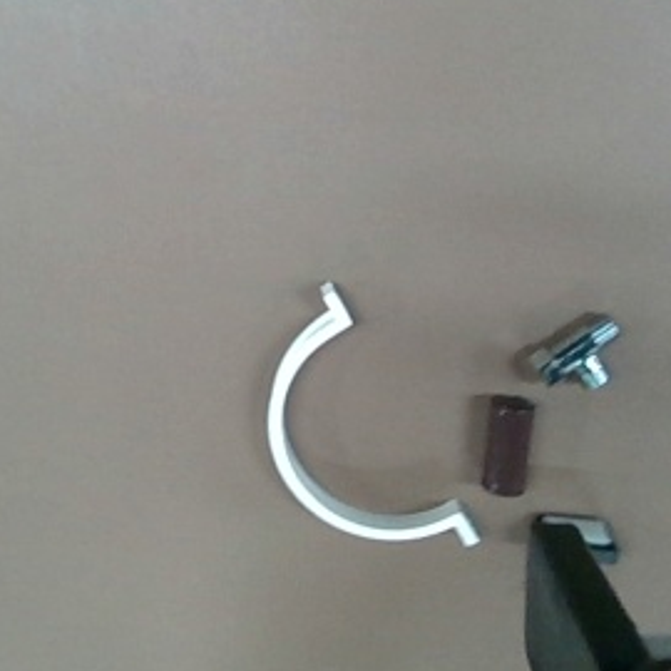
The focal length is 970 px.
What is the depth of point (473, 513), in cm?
66.3
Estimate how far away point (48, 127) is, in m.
0.632
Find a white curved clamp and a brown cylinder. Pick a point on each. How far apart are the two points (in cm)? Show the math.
White curved clamp: pixel (448, 515), depth ~ 64.7 cm
Brown cylinder: pixel (508, 438), depth ~ 62.9 cm
Gap in the image plane ~ 6.7 cm
Depth gap = 64.7 - 62.9 = 1.8 cm
Total distance = sqrt(gap in the image plane**2 + depth gap**2) = sqrt(6.7**2 + 1.8**2) = 6.9 cm
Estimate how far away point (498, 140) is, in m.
0.624
